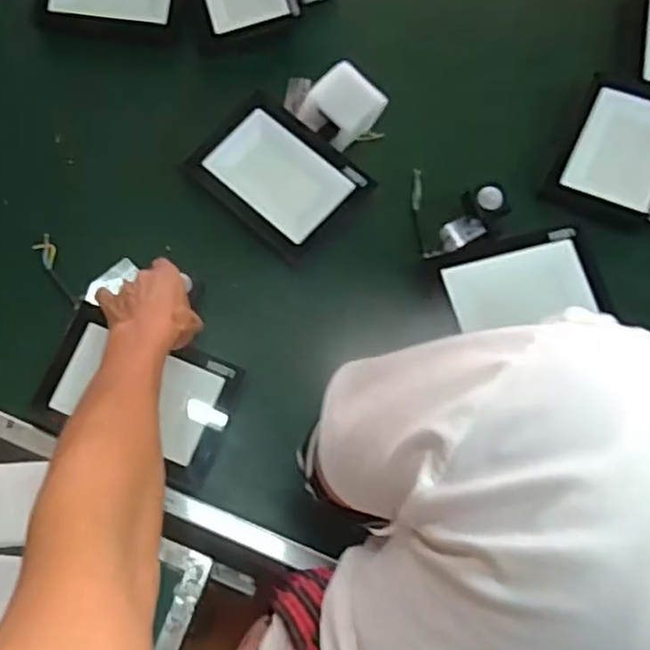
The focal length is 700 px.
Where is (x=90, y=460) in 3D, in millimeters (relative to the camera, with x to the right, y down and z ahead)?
(-124, 71, 348)

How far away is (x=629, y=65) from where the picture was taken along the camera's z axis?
37.14 inches

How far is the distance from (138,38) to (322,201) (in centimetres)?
33.5

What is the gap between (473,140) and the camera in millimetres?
869

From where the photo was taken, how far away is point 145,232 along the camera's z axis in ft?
2.533

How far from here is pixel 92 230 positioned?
0.766 metres

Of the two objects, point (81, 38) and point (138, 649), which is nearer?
point (138, 649)

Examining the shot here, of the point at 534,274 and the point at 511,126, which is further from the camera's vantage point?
the point at 511,126

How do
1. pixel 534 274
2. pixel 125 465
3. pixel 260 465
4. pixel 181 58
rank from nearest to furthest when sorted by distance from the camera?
pixel 125 465 < pixel 260 465 < pixel 534 274 < pixel 181 58

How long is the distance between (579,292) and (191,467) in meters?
0.443

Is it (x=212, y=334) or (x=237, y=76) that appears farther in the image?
(x=237, y=76)

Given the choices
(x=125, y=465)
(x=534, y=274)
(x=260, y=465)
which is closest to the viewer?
(x=125, y=465)

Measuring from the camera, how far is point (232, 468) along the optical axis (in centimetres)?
68.4

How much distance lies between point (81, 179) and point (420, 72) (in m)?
0.429

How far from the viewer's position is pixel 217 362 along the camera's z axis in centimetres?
69.0

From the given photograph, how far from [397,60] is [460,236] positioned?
257 mm

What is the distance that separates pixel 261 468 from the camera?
690mm

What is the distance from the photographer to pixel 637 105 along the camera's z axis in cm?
89.0

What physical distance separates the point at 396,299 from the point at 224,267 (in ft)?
0.609

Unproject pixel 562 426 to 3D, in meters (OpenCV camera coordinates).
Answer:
(0.091, 0.041, 0.294)

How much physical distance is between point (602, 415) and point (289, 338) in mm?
467

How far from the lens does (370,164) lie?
841mm

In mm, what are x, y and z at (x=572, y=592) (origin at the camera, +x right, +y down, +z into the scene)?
(90, 102, 278)
